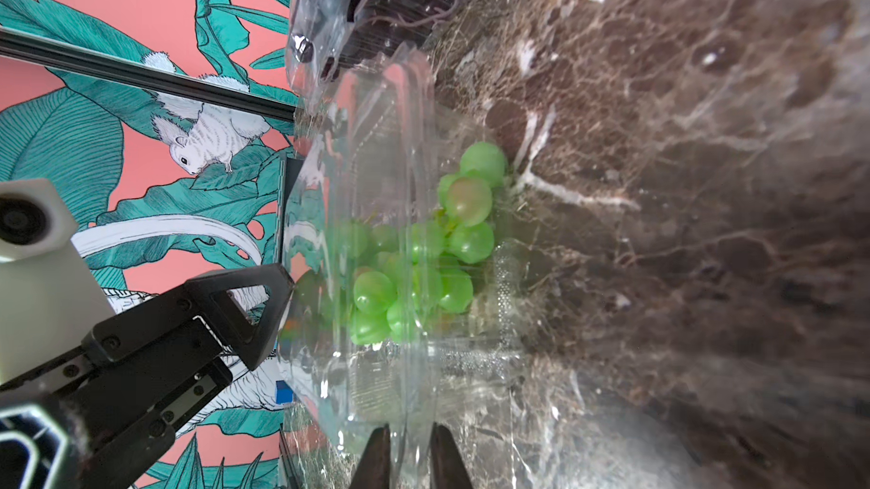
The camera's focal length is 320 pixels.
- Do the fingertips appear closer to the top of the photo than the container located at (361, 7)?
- no
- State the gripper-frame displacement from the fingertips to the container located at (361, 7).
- left 2.4 centimeters / up 12.0 centimeters / forward 12.8 centimeters
